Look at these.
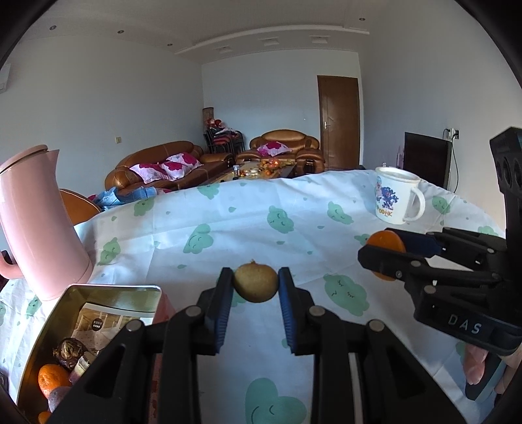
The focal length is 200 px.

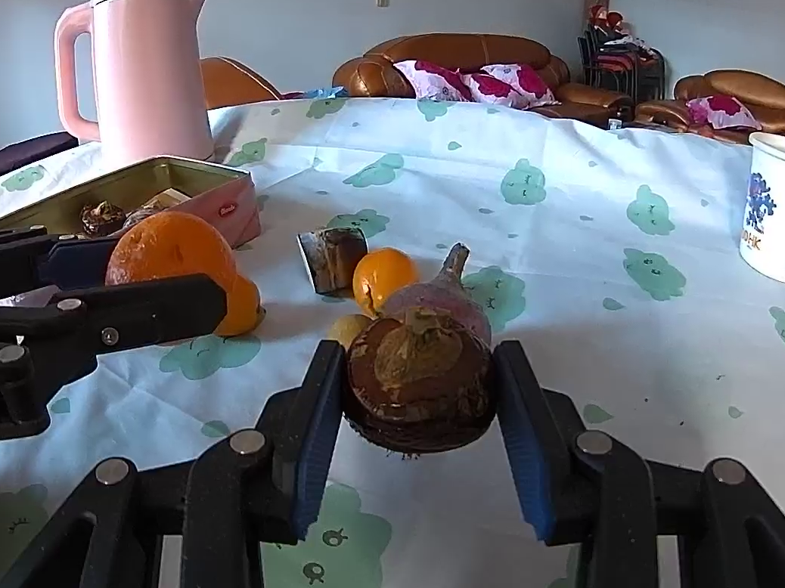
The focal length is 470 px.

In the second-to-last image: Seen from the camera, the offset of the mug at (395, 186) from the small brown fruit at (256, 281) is 25.3 cm to the right, 9.8 cm up and 18.5 cm forward.
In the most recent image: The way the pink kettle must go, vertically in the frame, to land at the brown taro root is down.
